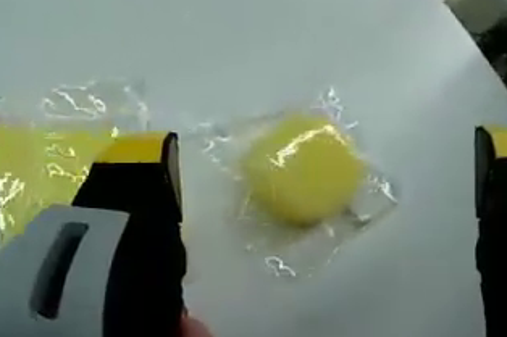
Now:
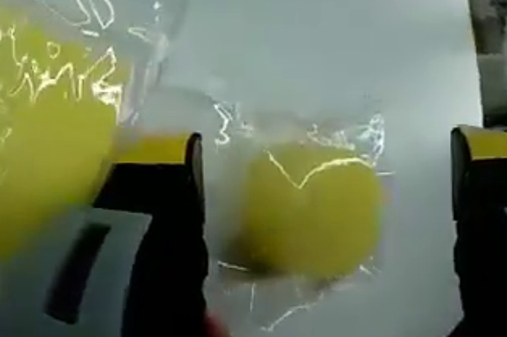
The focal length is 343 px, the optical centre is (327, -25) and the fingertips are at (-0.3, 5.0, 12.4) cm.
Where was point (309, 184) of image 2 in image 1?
[287, 160]
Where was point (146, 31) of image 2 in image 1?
[129, 107]
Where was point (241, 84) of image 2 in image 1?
[210, 113]
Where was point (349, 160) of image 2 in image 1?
[315, 131]
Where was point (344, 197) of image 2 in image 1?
[317, 156]
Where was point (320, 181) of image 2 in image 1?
[295, 154]
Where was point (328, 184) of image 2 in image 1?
[303, 154]
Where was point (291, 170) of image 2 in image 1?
[272, 153]
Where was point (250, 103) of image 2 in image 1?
[225, 119]
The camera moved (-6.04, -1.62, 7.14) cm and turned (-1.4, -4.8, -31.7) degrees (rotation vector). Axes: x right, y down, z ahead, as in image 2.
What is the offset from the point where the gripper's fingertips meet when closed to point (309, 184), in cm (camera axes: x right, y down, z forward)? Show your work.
In image 1: (287, 160)
Lens distortion: too large to triangulate
Depth by eye ~ 13.1 cm
Right of the camera ~ -0.8 cm
Down from the camera ~ 9.3 cm
From the fingertips = (right, down, depth) - fingertips = (-0.8, 9.3, 13.1) - (-0.3, 5.0, 12.4) = (-0.5, 4.3, 0.7) cm
Is that point where the fingertips would close? no
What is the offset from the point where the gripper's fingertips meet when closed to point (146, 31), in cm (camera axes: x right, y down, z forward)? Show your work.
In image 1: (129, 107)
Lens distortion: large, but it has little effect on this depth
With the camera's turn undone = (129, 107) rotated by (1.4, 4.8, 31.7) degrees = (131, -17)
Parallax in y = -17 - 31 = -48 px
Pixels from centre = -17 - (-25) = 8 px
Depth = (focal length * move down - pixels from centre * move ahead) / parallax = (343 * (-1.62) - 8 * 7.14) / (-48) = (-555.66 - 57.12) / (-48) = -612.78 / (-48) = 12.8 cm
Right of the camera ~ -7.6 cm
Down from the camera ~ 2.3 cm
From the fingertips = (right, down, depth) - fingertips = (-7.6, 2.3, 12.8) - (-0.3, 5.0, 12.4) = (-7.3, -2.7, 0.4) cm
Is that point where the fingertips would close? no
